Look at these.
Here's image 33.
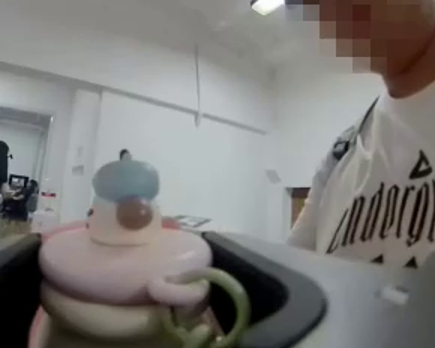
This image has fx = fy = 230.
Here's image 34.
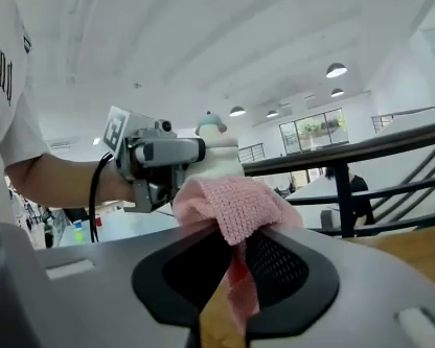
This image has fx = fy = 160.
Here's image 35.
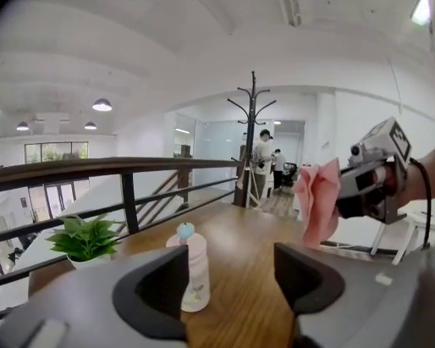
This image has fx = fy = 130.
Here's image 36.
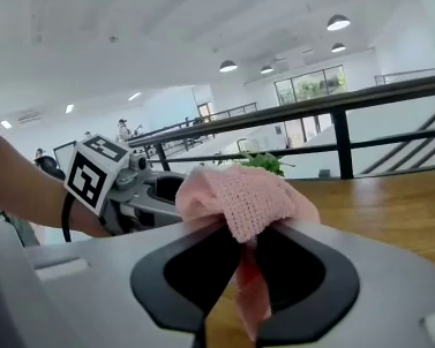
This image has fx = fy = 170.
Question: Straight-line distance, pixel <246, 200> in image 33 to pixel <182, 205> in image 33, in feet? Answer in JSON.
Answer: {"estimate_ft": 3.3}

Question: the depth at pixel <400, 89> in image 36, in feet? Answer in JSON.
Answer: {"estimate_ft": 1.3}

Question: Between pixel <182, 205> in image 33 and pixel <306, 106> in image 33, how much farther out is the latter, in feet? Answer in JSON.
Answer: {"estimate_ft": 2.3}

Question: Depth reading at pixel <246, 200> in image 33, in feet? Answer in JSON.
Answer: {"estimate_ft": 9.8}

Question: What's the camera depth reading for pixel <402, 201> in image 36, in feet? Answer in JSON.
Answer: {"estimate_ft": 1.1}

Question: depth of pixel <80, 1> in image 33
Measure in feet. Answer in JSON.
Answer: {"estimate_ft": 4.6}

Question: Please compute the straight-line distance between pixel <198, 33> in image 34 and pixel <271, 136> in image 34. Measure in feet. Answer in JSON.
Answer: {"estimate_ft": 20.4}

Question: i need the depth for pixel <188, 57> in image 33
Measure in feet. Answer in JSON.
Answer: {"estimate_ft": 7.5}

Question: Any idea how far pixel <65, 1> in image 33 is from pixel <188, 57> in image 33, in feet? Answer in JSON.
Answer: {"estimate_ft": 4.6}

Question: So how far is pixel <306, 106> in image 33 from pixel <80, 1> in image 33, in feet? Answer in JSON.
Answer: {"estimate_ft": 9.5}

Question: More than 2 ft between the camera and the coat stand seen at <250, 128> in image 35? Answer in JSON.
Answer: {"estimate": true}

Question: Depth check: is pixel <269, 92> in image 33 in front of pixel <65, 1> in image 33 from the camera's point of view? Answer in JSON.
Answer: {"estimate": false}

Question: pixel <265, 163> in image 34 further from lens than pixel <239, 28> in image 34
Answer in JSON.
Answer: {"estimate": false}

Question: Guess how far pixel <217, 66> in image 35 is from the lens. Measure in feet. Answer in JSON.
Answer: {"estimate_ft": 6.6}

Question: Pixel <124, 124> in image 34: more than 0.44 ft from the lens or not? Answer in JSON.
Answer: {"estimate": true}

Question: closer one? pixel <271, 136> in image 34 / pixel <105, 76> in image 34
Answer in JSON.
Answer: {"estimate": "pixel <105, 76> in image 34"}

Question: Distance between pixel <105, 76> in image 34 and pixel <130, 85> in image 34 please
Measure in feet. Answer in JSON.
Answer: {"estimate_ft": 2.6}

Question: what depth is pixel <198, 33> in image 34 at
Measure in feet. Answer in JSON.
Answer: {"estimate_ft": 8.2}

